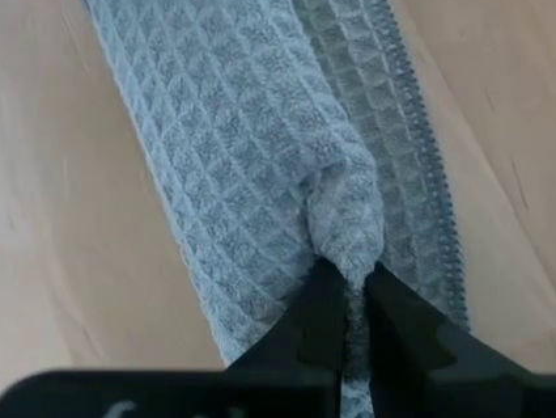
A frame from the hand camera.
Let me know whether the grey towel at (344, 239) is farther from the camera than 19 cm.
No
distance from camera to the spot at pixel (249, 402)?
3.6 cm
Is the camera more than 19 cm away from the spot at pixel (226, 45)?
No
